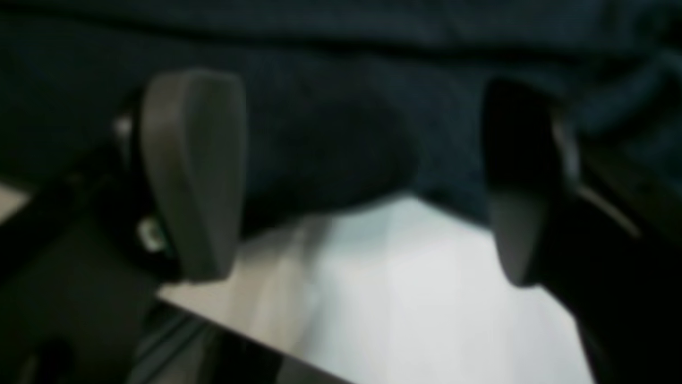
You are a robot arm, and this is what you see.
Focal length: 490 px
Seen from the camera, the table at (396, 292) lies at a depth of 17cm.
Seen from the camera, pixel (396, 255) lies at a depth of 17cm.
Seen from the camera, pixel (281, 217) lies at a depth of 17cm.
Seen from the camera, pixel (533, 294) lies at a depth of 17cm.
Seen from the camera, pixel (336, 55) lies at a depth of 16cm.
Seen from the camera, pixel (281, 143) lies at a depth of 17cm.
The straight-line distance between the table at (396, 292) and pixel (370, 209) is 3cm.
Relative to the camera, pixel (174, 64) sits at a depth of 17cm.
